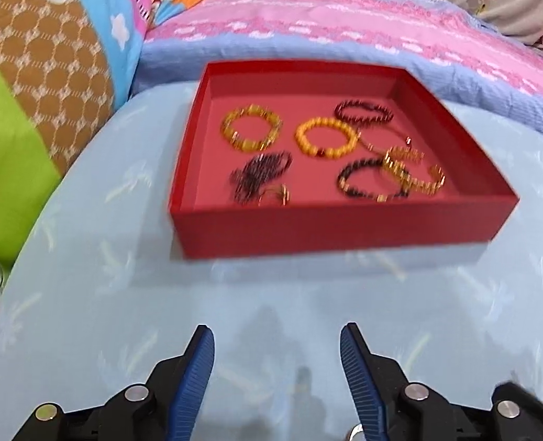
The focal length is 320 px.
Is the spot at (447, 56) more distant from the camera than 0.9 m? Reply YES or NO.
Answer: NO
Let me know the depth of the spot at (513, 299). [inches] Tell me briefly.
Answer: The spot at (513, 299) appears at a camera distance of 7.3 in.
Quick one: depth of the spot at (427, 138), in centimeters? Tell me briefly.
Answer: The spot at (427, 138) is at a depth of 30.9 cm.
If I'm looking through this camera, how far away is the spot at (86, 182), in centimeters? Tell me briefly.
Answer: The camera sees the spot at (86, 182) at a depth of 26.4 cm.
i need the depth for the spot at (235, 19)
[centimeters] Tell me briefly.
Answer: The spot at (235, 19) lies at roughly 51.3 cm from the camera.
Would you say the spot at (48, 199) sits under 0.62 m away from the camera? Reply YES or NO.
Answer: YES
